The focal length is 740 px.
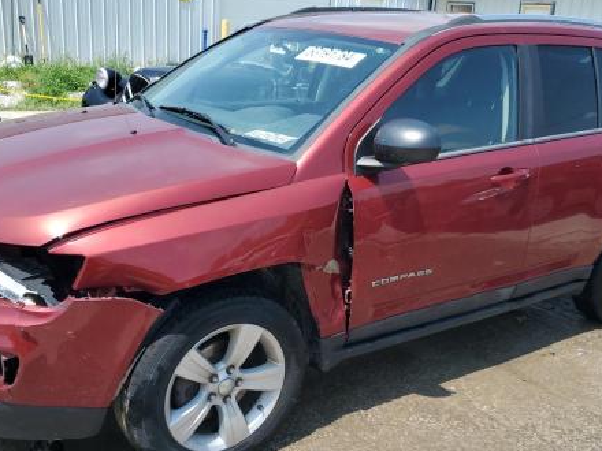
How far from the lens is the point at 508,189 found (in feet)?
11.9

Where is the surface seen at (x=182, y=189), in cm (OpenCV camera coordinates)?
(-43, -13, 272)

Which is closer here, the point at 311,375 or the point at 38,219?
the point at 38,219

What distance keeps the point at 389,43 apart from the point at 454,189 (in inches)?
29.1

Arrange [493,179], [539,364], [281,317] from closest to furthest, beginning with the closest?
[281,317] → [493,179] → [539,364]

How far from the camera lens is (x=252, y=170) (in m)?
2.90

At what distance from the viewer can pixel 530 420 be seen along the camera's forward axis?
11.9 feet

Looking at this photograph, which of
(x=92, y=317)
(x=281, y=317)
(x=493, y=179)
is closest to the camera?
(x=92, y=317)

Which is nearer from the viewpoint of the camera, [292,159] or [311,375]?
[292,159]

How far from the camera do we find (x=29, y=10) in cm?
1491

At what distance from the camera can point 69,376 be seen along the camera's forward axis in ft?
8.34

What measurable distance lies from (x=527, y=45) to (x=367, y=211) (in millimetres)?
1417

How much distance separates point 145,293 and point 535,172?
6.98 ft

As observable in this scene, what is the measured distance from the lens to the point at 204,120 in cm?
343

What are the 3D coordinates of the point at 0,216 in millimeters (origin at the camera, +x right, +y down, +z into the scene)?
(-1029, -30, 2554)

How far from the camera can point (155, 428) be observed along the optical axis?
274cm

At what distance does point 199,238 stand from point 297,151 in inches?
25.0

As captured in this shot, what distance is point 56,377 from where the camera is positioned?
252 centimetres

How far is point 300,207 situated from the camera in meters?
2.93

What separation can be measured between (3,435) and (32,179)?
3.03 ft

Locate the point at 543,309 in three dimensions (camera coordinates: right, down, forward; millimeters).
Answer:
(1690, 586, 5123)

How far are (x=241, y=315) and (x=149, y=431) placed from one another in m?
0.55

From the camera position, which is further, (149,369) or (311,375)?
(311,375)
